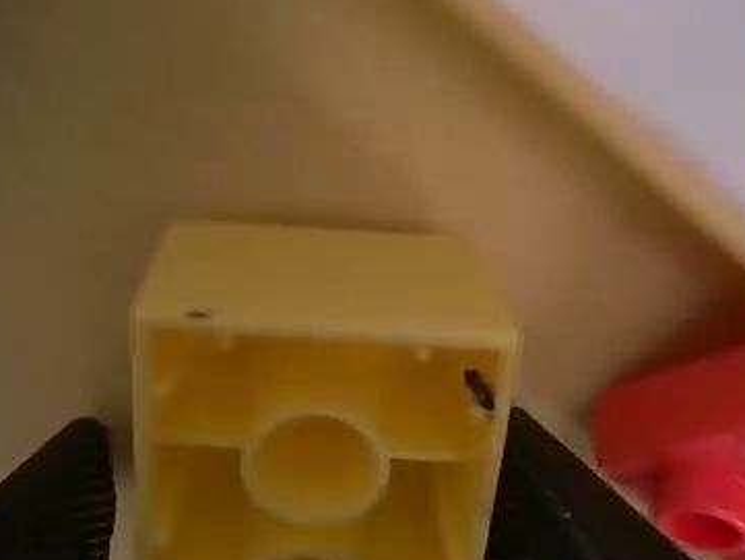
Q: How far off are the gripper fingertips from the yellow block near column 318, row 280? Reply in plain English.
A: The Euclidean distance from the gripper fingertips to the yellow block near column 318, row 280 is 30 mm.
